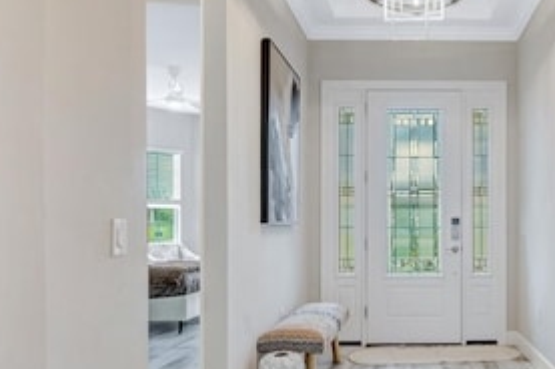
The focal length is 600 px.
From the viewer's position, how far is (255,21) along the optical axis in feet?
13.3

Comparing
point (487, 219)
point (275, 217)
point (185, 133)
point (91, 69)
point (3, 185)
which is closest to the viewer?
point (3, 185)

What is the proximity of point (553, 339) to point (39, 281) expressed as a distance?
3370mm

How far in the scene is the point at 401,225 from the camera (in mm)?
5410

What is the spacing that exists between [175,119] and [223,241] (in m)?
6.85

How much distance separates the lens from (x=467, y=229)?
207 inches

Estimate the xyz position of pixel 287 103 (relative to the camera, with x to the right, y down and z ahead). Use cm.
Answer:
(11, -60, 471)

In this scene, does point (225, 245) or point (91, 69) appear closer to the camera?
point (91, 69)

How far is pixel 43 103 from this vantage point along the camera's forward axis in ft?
5.50

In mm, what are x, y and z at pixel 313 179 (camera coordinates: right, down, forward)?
(358, -39, 5604)

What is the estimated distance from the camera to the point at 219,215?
11.0 ft

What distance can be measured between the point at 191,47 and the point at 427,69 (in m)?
2.79

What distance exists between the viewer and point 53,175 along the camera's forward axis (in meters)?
1.82

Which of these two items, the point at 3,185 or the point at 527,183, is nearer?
the point at 3,185

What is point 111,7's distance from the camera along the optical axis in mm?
2190

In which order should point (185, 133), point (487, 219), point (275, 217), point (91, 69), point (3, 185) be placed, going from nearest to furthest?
1. point (3, 185)
2. point (91, 69)
3. point (275, 217)
4. point (487, 219)
5. point (185, 133)

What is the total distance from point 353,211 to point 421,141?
91cm

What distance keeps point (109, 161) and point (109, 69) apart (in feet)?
0.98

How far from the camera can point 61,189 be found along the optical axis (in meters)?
1.86

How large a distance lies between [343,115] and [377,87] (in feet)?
1.33

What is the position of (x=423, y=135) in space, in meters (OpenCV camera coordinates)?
(1.36, -0.46, 5.44)

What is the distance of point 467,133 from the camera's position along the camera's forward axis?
5338 millimetres

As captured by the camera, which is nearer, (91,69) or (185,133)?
(91,69)
